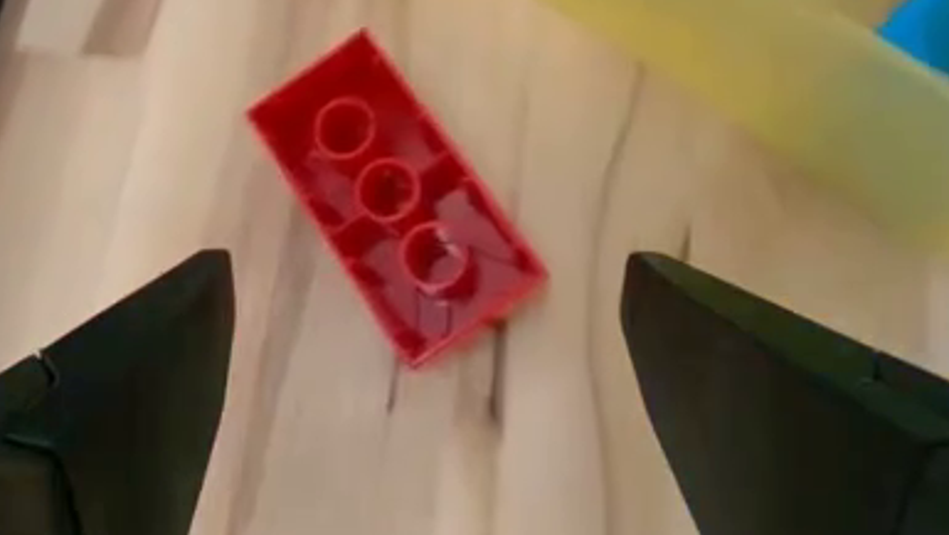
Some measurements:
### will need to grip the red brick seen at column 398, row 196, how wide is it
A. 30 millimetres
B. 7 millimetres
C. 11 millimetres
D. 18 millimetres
A

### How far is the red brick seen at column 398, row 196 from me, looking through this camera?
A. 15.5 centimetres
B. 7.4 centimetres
A

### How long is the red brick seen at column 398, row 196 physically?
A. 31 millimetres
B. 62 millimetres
B

